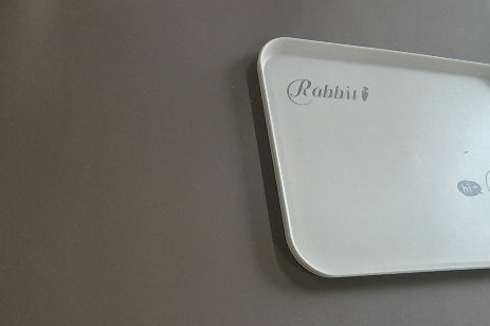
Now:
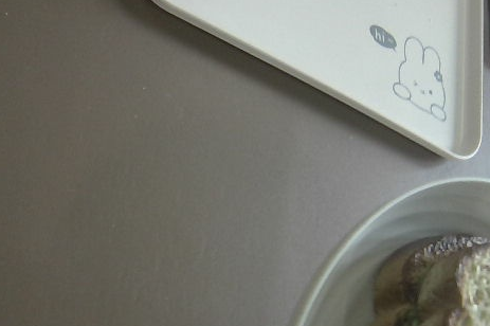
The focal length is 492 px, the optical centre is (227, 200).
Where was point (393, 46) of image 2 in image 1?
[479, 190]
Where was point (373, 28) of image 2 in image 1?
[459, 185]
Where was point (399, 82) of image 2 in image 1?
out of view
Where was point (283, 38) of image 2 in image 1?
[406, 239]
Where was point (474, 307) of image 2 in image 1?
out of view
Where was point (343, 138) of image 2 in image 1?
[479, 294]
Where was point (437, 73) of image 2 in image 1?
out of view
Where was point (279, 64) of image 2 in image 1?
[418, 268]
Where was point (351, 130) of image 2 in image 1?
[482, 284]
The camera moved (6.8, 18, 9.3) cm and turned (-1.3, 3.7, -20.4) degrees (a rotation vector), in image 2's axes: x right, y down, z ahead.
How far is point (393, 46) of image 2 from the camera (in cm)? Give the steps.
Match in image 1: (479, 190)
Lens distortion: small
Corrected for the turn = (479, 190) rotated by (1.3, -3.7, 20.4) degrees = (431, 260)
Parallax in y = 260 − 46 = 214 px
Pixels from centre = 260 − 200 = 60 px
Depth = (focal length × move down − pixels from centre × move ahead) / parallax = (492 × 18 − 60 × 9.3) / 214 = (8856 − 558) / 214 = 8298 / 214 = 38.8 cm
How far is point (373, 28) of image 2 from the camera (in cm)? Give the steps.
Match in image 1: (459, 185)
Lens distortion: small
Corrected for the turn = (459, 185) rotated by (1.3, -3.7, 20.4) degrees = (415, 249)
Parallax in y = 249 − 28 = 221 px
Pixels from centre = 249 − 200 = 49 px
Depth = (focal length × move down − pixels from centre × move ahead) / parallax = (492 × 18 − 49 × 9.3) / 221 = (8856 − 455.7) / 221 = 8400.3 / 221 = 38.0 cm
